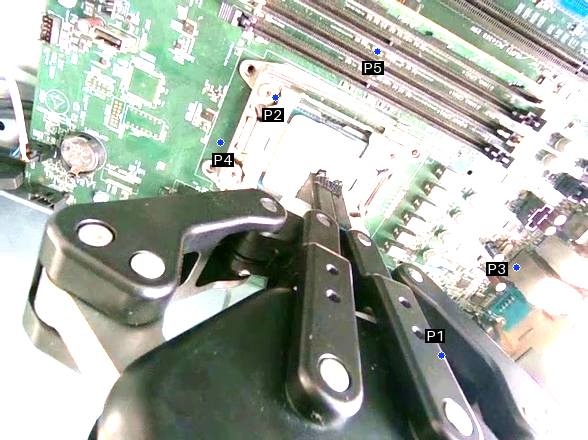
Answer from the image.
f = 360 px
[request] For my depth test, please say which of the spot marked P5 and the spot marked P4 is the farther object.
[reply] The spot marked P4.
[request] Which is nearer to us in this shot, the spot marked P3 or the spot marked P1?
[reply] The spot marked P1.
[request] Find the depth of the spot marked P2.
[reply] 17.4 cm.
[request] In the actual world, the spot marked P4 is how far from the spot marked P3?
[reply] 18.5 cm.
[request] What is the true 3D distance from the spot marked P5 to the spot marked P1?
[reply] 13.6 cm.
